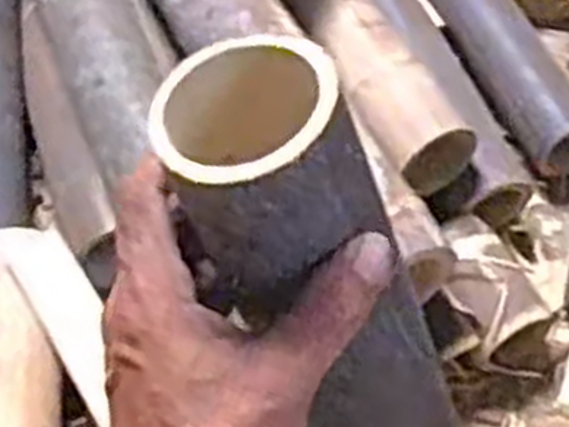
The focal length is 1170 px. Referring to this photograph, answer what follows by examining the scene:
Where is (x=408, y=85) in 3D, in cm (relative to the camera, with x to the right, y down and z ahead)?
(8.9, -9.2, 83.2)

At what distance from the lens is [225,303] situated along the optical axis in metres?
0.407

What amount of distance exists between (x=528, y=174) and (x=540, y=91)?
2.71 inches

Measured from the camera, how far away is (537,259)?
847 mm

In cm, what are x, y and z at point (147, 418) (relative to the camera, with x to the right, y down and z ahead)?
(-4.7, 7.0, 41.0)

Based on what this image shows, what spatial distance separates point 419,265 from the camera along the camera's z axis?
753mm

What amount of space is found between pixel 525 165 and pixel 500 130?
3.4cm

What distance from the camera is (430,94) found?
0.831m

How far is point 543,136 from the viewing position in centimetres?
89.0

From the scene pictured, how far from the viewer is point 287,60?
402 mm

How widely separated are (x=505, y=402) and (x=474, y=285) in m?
0.082

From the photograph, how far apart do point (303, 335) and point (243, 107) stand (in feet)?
0.267

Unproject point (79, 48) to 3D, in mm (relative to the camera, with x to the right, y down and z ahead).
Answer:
(-146, -118, 835)

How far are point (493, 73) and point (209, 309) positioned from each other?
0.576 m

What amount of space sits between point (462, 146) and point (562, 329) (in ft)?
0.494

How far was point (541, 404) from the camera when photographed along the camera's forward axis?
2.722 feet

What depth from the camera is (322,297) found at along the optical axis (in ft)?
1.332

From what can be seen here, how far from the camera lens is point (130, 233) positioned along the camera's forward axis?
41.9 cm
